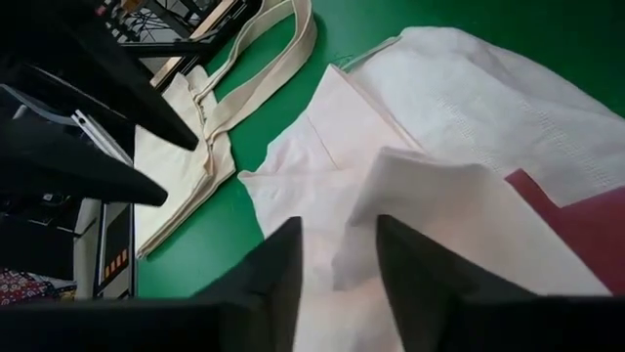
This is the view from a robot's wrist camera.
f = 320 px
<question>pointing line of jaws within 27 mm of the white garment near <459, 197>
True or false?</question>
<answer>false</answer>
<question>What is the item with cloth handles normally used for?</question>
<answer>Carrying things</answer>
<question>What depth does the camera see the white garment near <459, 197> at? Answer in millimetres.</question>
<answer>It's 123 mm away.</answer>
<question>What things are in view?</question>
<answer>A cream tote bag, white and pale pink cloths, and a dark red cloth are on a green surface, with black gripper fingers at the edges and some dark clutter behind.</answer>
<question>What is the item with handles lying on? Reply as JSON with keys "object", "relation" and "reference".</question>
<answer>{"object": "cream tote bag", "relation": "on", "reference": "green surface"}</answer>
